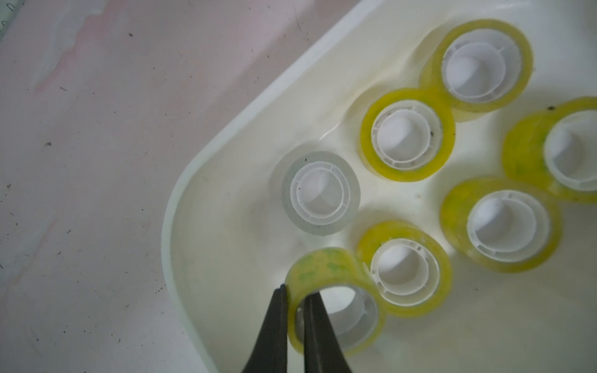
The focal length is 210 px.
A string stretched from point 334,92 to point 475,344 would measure 170 mm.
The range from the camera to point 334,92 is 137 mm.
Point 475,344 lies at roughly 127 mm from the camera.
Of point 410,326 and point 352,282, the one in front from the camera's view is point 352,282.
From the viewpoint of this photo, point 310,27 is 140 mm away.
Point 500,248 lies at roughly 114 mm from the camera.
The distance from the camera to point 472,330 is 127 mm.
